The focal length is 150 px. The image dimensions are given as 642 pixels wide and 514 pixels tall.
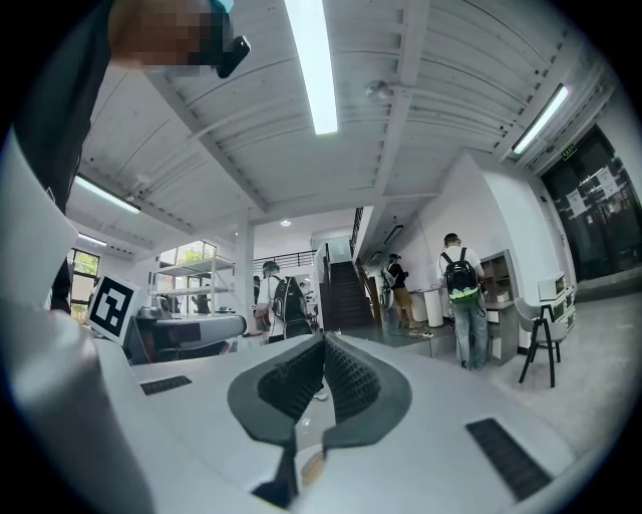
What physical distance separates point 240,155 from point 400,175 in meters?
2.463

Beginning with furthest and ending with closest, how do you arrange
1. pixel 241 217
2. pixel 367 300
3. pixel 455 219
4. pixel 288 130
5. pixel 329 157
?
pixel 367 300 → pixel 241 217 → pixel 455 219 → pixel 329 157 → pixel 288 130

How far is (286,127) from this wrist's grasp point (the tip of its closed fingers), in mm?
2035

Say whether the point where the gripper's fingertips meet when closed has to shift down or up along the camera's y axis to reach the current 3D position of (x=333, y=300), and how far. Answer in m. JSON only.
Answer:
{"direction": "down", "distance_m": 1.431}

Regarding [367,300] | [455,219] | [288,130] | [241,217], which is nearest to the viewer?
[288,130]

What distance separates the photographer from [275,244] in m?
7.319

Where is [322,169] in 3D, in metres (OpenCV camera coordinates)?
(-0.036, -1.326, 2.046)

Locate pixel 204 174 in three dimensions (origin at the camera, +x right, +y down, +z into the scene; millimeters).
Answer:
(-1752, -1237, 1696)

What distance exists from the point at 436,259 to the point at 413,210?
1341 mm

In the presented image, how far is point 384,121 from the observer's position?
1360 millimetres

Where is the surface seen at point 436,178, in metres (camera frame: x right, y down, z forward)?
(2.074, -1.506, 2.252)

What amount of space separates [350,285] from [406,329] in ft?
10.770

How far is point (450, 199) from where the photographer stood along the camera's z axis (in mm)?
2142

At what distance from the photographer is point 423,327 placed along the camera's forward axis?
8.399 feet

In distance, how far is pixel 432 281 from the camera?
9.847ft

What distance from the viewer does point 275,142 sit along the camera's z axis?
1523 mm

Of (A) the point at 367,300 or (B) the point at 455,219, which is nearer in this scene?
(B) the point at 455,219

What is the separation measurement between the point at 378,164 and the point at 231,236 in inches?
269.14

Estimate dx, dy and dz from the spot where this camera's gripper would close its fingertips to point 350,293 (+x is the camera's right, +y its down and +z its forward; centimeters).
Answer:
(96.3, 122.6, 544.3)

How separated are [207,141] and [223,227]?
1810mm

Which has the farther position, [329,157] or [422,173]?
[422,173]

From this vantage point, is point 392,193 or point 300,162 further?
point 392,193

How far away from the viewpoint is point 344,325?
4207 millimetres

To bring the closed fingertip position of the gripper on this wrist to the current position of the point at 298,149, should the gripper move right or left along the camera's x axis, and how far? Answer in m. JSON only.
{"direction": "left", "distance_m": 0.330}

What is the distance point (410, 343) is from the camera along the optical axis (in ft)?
6.383

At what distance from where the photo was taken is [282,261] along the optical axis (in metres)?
7.426

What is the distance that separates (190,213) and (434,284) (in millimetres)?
5382
